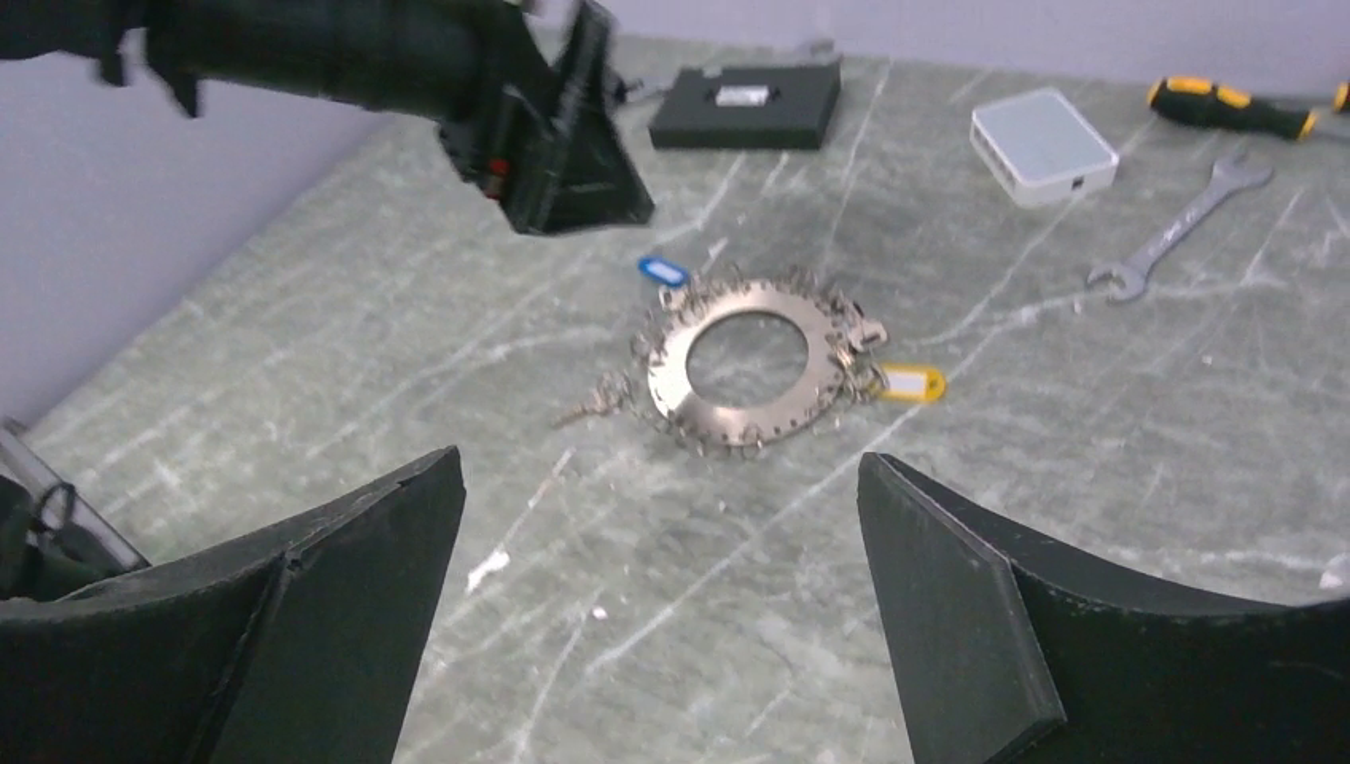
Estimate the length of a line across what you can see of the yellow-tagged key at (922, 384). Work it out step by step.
True size ≈ 3.8 cm
Endpoints: (883, 381), (944, 386)
Size in the image = √((944 − 883)² + (386 − 381)²) = 61 px
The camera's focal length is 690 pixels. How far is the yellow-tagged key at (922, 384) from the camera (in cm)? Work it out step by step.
Depth = focal length × true size / size in the image = 690 × 3.8 / 61 = 43.0 cm
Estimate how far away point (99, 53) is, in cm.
22.7
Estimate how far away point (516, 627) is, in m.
0.405
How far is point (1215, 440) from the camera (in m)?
0.378
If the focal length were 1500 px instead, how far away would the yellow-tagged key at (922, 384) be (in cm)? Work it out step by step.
Depth = focal length × true size / size in the image = 1500 × 3.8 / 61 = 93.4 cm
